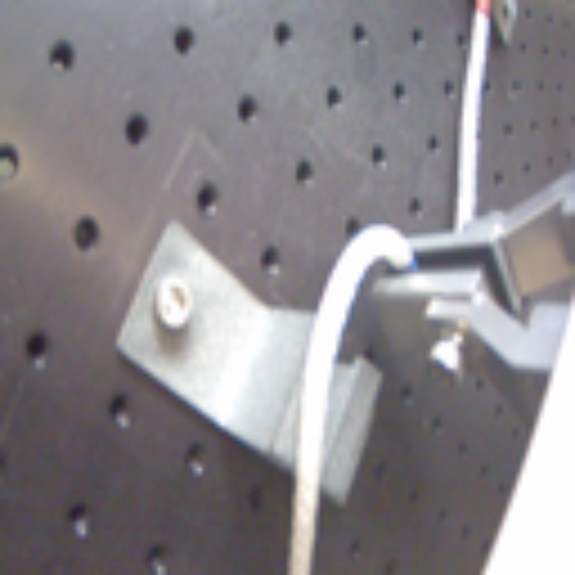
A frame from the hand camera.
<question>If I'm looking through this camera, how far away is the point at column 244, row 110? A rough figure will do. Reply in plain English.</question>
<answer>The range from the camera to the point at column 244, row 110 is 14 cm.</answer>
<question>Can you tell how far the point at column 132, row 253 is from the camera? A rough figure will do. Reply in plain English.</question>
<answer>Relative to the camera, the point at column 132, row 253 sits at a depth of 12 cm.</answer>
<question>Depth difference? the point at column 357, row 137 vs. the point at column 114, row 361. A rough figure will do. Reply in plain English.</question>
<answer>The offset in depth of the point at column 357, row 137 relative to the point at column 114, row 361 is 5 cm.</answer>
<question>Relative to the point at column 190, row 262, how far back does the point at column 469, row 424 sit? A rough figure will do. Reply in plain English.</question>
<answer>From the camera, the point at column 469, row 424 is more distant than the point at column 190, row 262 by 8 cm.</answer>
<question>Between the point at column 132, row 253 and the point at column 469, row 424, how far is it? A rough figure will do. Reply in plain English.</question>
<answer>The distance from the point at column 469, row 424 to the point at column 132, row 253 is 16 cm.</answer>
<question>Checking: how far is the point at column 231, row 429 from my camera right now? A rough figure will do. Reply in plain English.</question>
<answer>Relative to the camera, the point at column 231, row 429 sits at a depth of 12 cm.</answer>
